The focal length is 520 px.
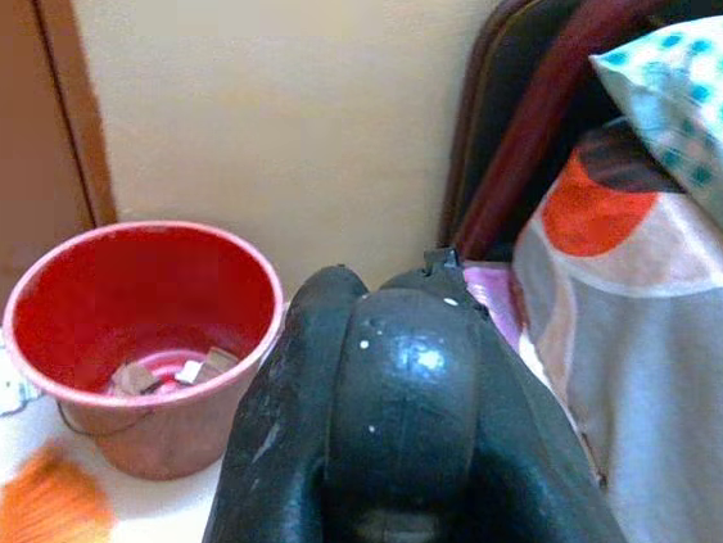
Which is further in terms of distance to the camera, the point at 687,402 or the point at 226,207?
the point at 226,207

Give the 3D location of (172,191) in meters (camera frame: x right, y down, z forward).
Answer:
(-0.254, -0.108, 0.695)

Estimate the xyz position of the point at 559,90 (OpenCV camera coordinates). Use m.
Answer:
(0.192, -0.176, 0.509)

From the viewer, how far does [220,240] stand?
0.709 metres

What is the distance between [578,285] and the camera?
20.26 inches

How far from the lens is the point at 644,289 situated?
1.461 ft

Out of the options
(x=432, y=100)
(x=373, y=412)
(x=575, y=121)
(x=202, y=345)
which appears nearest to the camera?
(x=373, y=412)

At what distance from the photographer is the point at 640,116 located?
451 mm

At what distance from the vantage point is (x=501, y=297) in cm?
63.9

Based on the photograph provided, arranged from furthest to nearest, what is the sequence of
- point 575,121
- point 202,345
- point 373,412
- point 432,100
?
point 202,345 → point 432,100 → point 575,121 → point 373,412

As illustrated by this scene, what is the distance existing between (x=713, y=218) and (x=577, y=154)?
141 millimetres

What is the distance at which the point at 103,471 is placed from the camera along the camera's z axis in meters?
0.732

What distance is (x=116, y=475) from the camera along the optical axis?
732mm

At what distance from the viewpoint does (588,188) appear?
1.645ft

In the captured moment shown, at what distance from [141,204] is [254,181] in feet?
0.523

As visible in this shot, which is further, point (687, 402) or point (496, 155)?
point (496, 155)

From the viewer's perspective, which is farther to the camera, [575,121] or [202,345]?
[202,345]

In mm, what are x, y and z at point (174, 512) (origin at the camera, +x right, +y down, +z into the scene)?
(-257, 331, 720)

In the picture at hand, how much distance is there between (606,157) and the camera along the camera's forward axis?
490 mm

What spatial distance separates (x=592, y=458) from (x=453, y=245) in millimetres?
312

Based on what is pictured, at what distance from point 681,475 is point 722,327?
11.9cm

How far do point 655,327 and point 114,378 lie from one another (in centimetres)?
71.6

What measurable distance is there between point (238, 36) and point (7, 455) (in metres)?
0.650
